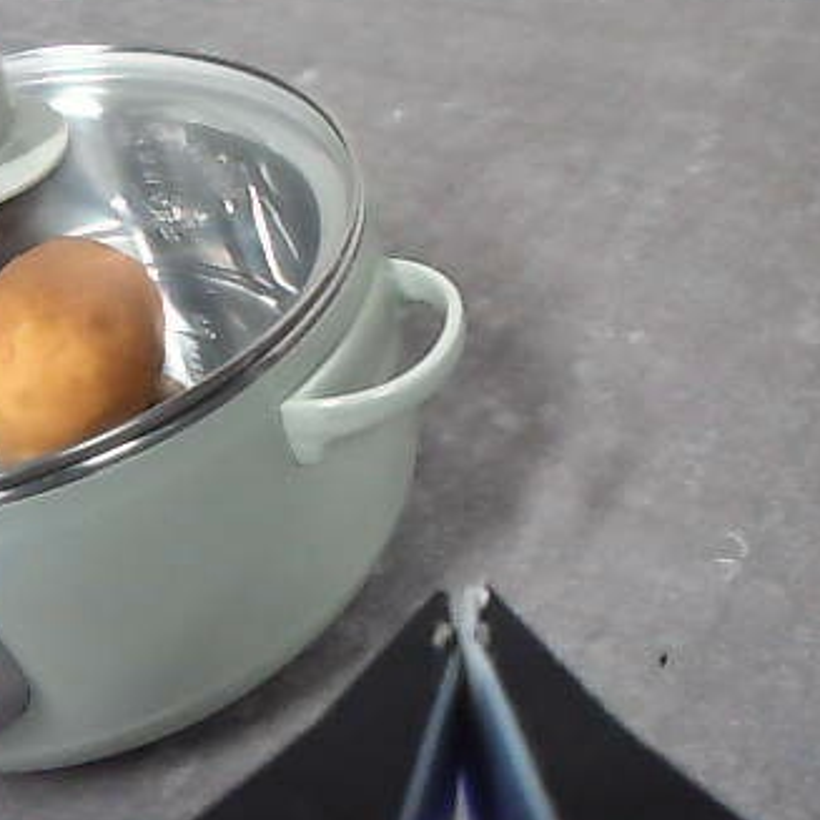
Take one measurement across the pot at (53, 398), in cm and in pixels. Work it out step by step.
True span ~ 25.0 cm
Opposite edges: (50, 766), (57, 49)
Apparent span = sqrt((57 - 50)**2 + (766 - 49)**2) = 717 px
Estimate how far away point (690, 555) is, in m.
0.411
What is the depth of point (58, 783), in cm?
36.8
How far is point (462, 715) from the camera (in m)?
0.113
